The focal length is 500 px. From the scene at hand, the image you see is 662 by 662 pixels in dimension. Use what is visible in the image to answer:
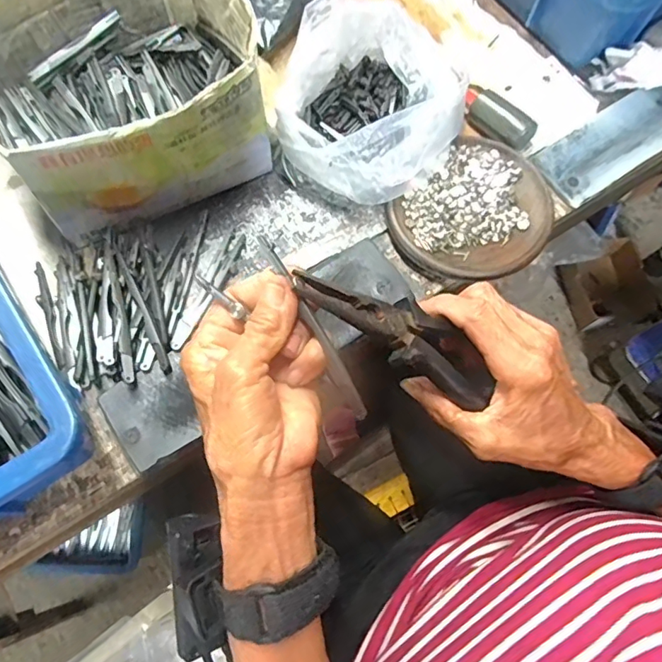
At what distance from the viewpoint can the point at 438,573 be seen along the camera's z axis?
33.0 centimetres

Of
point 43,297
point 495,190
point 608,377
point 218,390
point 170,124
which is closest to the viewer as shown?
point 218,390

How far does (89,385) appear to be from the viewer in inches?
12.77

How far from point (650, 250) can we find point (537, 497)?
994 millimetres

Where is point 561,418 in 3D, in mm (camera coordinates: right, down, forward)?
(121, 48, 279)

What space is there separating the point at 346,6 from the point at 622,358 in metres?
0.825

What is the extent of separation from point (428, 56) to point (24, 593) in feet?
3.197

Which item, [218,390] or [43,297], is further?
[43,297]

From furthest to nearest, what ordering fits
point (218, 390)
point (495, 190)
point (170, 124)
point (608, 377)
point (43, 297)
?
point (608, 377) > point (495, 190) > point (43, 297) > point (170, 124) > point (218, 390)

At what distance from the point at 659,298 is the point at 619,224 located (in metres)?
0.204

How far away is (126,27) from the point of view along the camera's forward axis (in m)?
0.383

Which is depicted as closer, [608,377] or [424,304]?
[424,304]

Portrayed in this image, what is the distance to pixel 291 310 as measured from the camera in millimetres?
244

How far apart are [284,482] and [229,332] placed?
81 mm

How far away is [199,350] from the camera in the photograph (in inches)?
9.67

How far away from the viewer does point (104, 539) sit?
0.813 meters

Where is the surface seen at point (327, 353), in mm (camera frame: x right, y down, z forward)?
(-3, 12, 249)

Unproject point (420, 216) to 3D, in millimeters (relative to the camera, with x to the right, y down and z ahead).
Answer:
(61, -79, 374)

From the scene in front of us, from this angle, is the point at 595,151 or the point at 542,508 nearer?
the point at 542,508

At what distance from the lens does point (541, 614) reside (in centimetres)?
27.8

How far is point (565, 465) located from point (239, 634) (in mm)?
198

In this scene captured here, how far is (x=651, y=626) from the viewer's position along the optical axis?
23.4cm

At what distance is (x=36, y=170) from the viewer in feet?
0.952
